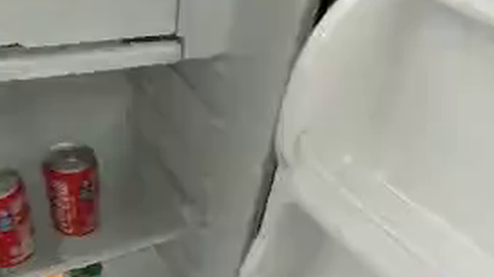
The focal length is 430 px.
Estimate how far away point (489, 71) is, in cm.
24.1
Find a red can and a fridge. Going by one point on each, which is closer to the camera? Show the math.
Red can: at (69, 167), depth: about 46.4 cm
Fridge: at (351, 82), depth: about 28.2 cm
Depths: 28.2 < 46.4
Answer: fridge
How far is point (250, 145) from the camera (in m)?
0.426
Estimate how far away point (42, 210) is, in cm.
52.8
